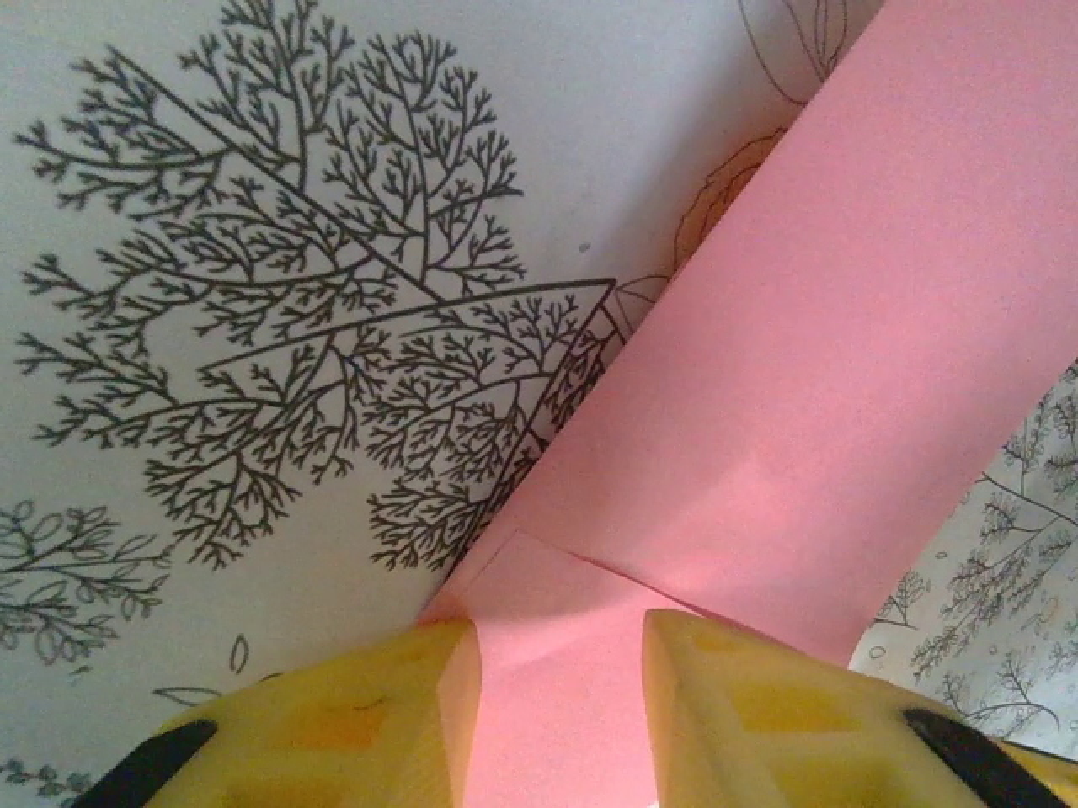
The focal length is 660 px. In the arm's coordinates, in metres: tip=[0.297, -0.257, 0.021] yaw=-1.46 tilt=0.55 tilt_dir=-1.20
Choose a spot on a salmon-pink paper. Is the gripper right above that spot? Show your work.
Salmon-pink paper: at (809, 388)
Going straight down, the gripper lands at: (547, 634)
Offset right in the picture ≈ 0.046 m
Offset up in the picture ≈ 0.031 m
Picture right, in the arm's axes = (cos(yaw), sin(yaw)) = (cos(-1.46), sin(-1.46)) = (0.111, -0.994)
Picture up, in the arm's axes = (-sin(yaw), cos(yaw)) = (0.994, 0.111)
Move = offset right × picture right + offset up × picture up = 0.046 × (0.111, -0.994) + 0.031 × (0.994, 0.111) = (0.036, -0.042) m
Goal = tip + move = (0.297, -0.257) + (0.036, -0.042) = (0.333, -0.299) m
Length of the move = √(0.036² + (-0.042)²) = 0.055 m
Lined up (within 0.02 m)? 0.055 ≥ 0.02, so no
